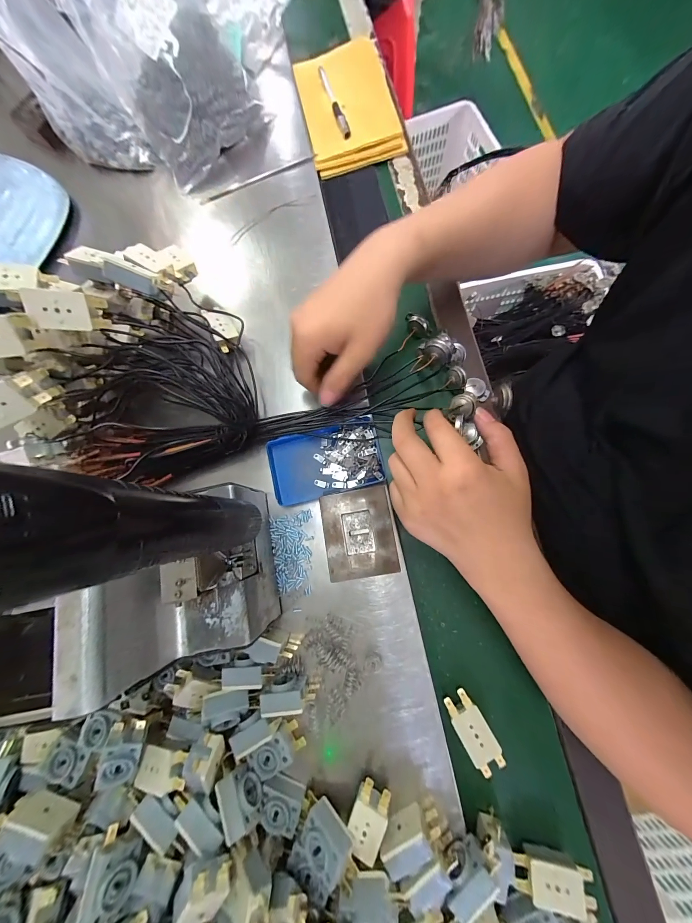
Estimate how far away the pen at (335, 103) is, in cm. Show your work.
Edge pixels: (321, 65), (348, 139)
True size across the line of sight ≈ 11.3 cm
Size in the image = sqrt((348 - 321)^2 + (139 - 65)^2) = 79 px
Focal length ≈ 290 px
Depth = focal length * true size / size in the image = 290 * 11.3 / 79 = 41.5 cm
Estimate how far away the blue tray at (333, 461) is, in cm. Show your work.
Edge pixels: (271, 477), (379, 448)
True size across the line of sight ≈ 11.8 cm
Size in the image = sqrt((379 - 271)^2 + (477 - 448)^2) = 112 px
Depth = focal length * true size / size in the image = 290 * 11.8 / 112 = 30.6 cm
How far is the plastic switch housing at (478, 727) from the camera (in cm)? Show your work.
Edge pixels: (445, 696), (491, 776)
True size across the line of sight ≈ 8.1 cm
Size in the image = sqrt((491 - 445)^2 + (776 - 696)^2) = 92 px
Depth = focal length * true size / size in the image = 290 * 8.1 / 92 = 25.5 cm
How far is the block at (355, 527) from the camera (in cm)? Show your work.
Edge pixels: (352, 491), (365, 578)
True size across the line of sight ≈ 8.5 cm
Size in the image = sqrt((365 - 352)^2 + (578 - 491)^2) = 88 px
Depth = focal length * true size / size in the image = 290 * 8.5 / 88 = 28.0 cm
